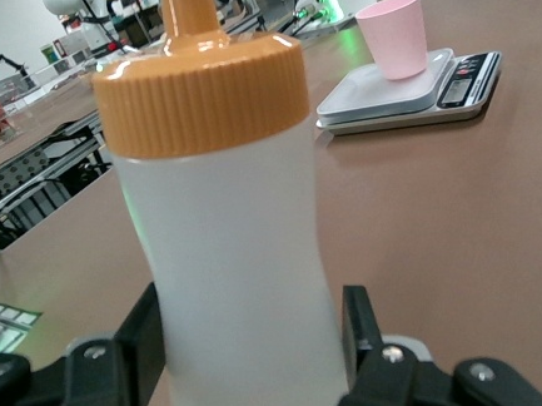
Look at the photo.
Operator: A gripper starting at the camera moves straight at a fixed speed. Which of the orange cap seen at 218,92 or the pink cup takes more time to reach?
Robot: the pink cup
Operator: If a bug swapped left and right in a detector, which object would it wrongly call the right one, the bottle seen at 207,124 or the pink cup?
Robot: the bottle
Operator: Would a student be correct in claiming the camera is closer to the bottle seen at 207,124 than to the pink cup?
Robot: yes
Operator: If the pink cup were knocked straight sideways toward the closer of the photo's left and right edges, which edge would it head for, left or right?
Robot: right
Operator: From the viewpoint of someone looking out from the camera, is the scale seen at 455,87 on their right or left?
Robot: right
